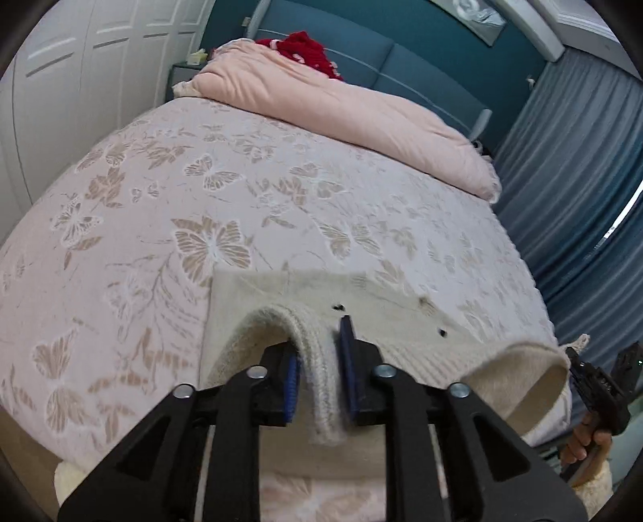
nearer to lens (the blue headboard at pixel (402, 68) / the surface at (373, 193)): the surface at (373, 193)
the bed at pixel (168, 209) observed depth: 36 centimeters
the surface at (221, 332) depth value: 27 centimeters
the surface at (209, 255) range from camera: 34 centimeters
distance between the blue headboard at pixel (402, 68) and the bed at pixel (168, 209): 178 centimeters
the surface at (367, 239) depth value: 52 centimeters
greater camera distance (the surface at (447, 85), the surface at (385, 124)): the surface at (447, 85)
